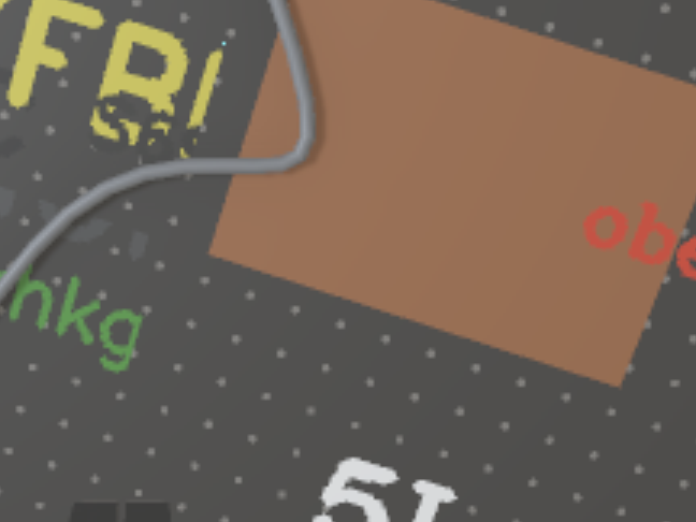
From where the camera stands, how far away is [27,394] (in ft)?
1.292

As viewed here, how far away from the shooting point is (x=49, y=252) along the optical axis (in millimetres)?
387

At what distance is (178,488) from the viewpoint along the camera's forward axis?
1.306 ft

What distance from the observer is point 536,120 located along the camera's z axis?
381 mm
